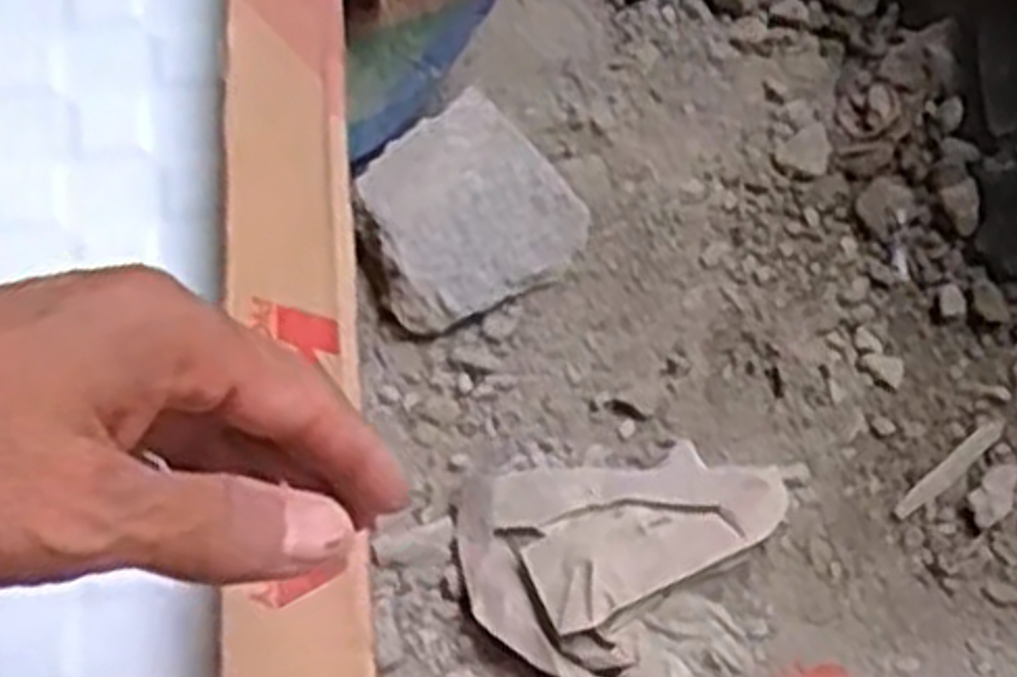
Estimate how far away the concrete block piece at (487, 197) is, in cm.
62.0
